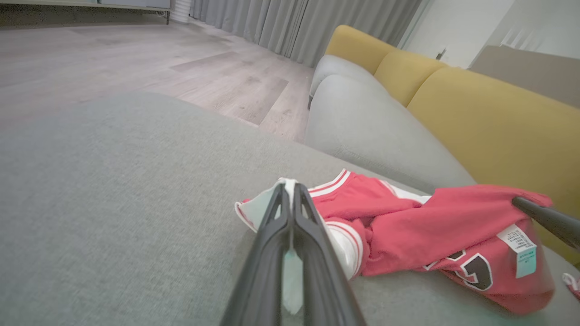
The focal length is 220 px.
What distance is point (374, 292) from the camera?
208mm

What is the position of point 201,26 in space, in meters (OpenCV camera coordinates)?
(-1.237, -2.061, 3.043)

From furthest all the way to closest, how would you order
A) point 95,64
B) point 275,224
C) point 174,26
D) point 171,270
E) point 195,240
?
point 174,26 > point 95,64 > point 195,240 > point 171,270 > point 275,224

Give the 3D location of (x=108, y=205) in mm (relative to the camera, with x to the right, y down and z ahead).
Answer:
(-161, 29, 191)

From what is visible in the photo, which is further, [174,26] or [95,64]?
[174,26]

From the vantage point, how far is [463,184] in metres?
0.640

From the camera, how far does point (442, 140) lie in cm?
104.7

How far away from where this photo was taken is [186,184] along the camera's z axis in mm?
238

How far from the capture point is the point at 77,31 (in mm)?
1410

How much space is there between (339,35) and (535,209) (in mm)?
2754

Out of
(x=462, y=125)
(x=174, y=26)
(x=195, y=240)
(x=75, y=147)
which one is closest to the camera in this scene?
(x=195, y=240)

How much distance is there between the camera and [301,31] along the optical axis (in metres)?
3.203

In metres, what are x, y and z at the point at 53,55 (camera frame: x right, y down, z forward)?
(-1.231, -0.607, 1.069)

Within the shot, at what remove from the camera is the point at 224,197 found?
23.9 centimetres

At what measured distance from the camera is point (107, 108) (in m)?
0.312

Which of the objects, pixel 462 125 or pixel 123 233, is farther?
pixel 462 125

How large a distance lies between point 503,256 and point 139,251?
0.348m

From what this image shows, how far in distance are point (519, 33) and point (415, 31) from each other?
1.630 meters

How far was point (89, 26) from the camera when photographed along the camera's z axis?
5.142 feet

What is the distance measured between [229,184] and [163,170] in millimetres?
73

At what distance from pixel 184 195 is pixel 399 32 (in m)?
3.823

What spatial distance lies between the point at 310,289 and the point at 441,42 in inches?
106.58

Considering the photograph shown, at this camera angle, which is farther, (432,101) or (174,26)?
(174,26)
